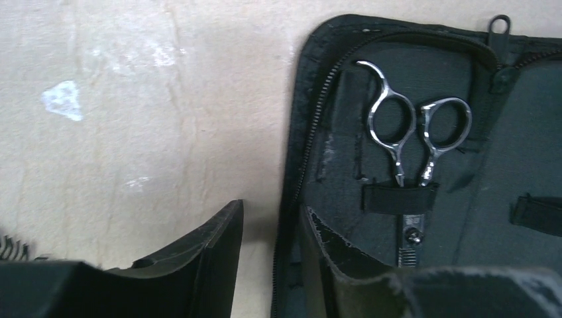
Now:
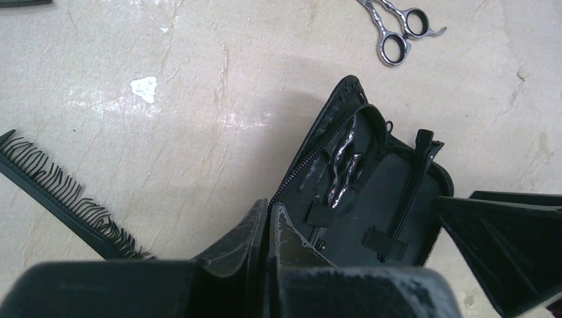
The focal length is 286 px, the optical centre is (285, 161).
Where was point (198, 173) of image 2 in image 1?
[175, 205]
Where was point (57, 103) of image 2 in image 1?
out of view
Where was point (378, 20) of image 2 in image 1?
out of view
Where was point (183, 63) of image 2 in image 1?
[108, 49]
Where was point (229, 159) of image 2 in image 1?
[213, 179]
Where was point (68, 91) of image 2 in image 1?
out of view
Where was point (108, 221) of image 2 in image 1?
hidden
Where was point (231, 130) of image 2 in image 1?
[207, 138]
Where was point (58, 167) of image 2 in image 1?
out of view
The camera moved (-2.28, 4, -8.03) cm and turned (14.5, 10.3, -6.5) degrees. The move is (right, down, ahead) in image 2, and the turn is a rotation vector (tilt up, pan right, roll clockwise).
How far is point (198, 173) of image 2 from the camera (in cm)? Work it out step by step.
In image 1: (175, 205)
Lens distortion: small
With the camera's turn undone = (175, 205) rotated by (-14.5, -10.3, 6.5) degrees = (90, 274)
Disparity in x = 90 - 198 = -108 px
Pixels from centre = 90 - 285 = -195 px
Depth = (focal length * move right - pixels from centre * move ahead) / disparity = (286 * (-2.28) - (-195) * (-8.03)) / (-108) = (-652.08 - 1565.85) / (-108) = -2217.93 / (-108) = 20.5 cm
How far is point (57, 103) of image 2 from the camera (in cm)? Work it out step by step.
In image 1: out of view, so can't triangulate
Depth ≈ 17.7 cm
